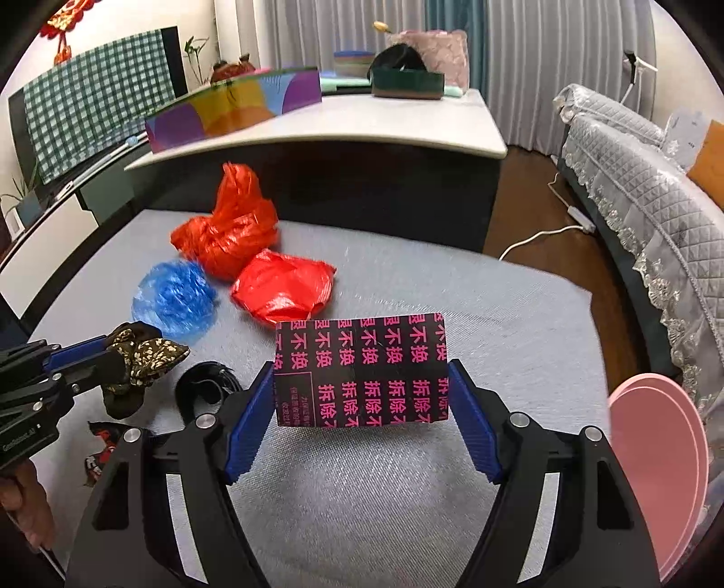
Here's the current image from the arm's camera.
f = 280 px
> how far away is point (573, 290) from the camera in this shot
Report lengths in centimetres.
Around 20.6 cm.
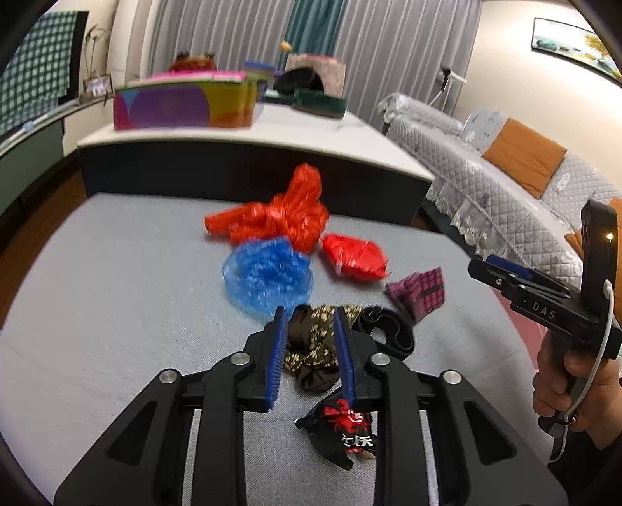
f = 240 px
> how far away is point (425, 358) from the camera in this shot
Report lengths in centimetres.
Around 20.9 cm.
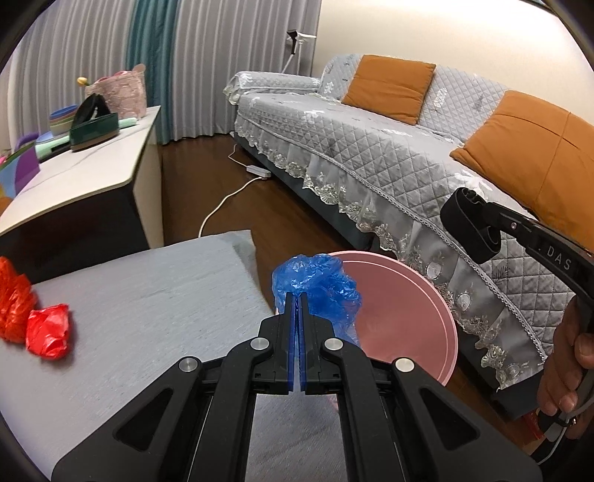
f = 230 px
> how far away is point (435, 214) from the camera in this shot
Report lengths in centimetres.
Around 43.0 cm.
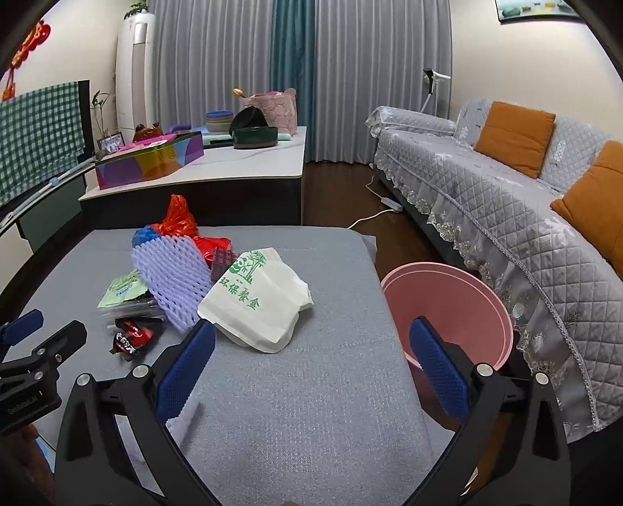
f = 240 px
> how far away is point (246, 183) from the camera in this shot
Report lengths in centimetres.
Around 40.1 cm.
